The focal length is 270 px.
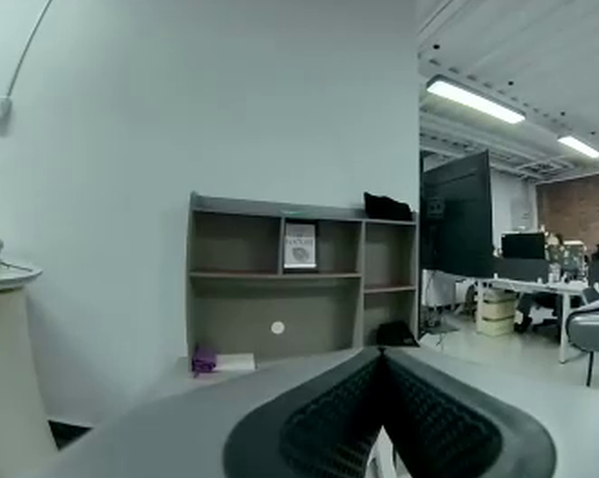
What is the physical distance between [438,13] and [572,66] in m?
1.602

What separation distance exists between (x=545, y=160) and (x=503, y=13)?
11.435ft

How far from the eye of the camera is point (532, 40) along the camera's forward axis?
55.16 inches

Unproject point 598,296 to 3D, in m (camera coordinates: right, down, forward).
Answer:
(2.270, 0.545, 1.314)

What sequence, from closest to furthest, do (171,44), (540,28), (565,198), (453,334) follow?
(171,44) < (540,28) < (453,334) < (565,198)

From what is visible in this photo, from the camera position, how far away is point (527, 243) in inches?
91.75

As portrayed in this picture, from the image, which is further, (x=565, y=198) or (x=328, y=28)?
(x=565, y=198)

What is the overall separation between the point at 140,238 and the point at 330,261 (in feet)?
2.420

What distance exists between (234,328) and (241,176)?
587 mm

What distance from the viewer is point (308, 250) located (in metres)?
1.110

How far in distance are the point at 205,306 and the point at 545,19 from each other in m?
2.907

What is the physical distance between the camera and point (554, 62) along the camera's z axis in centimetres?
152.6

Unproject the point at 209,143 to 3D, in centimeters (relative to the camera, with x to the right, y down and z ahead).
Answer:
(-36.7, -36.1, 106.7)

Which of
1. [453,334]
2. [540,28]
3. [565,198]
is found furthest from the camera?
[565,198]

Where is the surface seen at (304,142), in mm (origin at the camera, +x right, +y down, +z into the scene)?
(10, -407, 1131)

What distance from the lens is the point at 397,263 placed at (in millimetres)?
1208

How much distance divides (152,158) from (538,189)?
6203mm

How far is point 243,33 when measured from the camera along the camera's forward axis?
1077 millimetres

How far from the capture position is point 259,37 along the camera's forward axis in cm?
108.9

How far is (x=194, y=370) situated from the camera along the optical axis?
94.0 cm

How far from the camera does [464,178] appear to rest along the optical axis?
1348 mm

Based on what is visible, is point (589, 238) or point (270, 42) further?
point (589, 238)

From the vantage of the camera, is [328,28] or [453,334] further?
[453,334]
